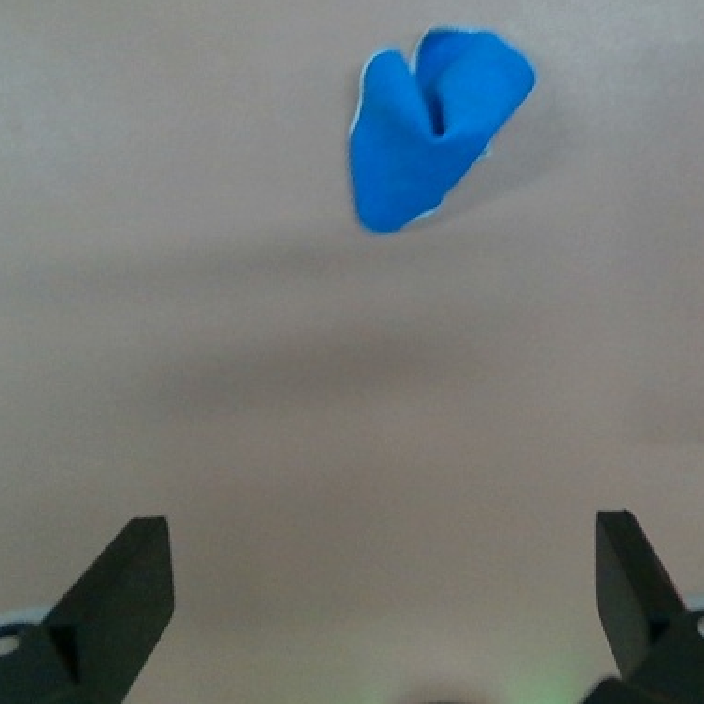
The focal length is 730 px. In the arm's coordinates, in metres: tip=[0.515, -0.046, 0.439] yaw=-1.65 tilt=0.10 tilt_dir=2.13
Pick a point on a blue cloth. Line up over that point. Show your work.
Blue cloth: at (426, 118)
Where the gripper would land: (457, 239)
Error right in the image ≈ -0.017 m
Error up in the image ≈ 0.097 m
Image right, in the arm's axes = (cos(yaw), sin(yaw)) = (cos(-1.65), sin(-1.65)) = (-0.079, -0.997)
Image up, in the arm's axes = (-sin(yaw), cos(yaw)) = (0.997, -0.079)
Move = error right × image right + error up × image up = -0.017 × (-0.079, -0.997) + 0.097 × (0.997, -0.079) = (0.098, 0.009) m
Goal = tip + move = (0.515, -0.046) + (0.098, 0.009) = (0.613, -0.037) m
Length of the move = √(0.098² + 0.009²) = 0.098 m
Lined up before moving (within 0.02 m)? 0.098 ≥ 0.02, so no
